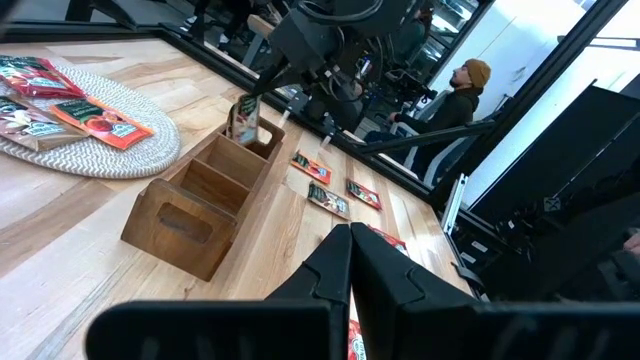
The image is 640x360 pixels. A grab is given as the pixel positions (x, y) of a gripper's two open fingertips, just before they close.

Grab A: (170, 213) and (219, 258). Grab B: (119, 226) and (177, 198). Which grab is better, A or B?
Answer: B

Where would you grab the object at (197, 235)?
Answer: [[123, 205], [237, 248]]

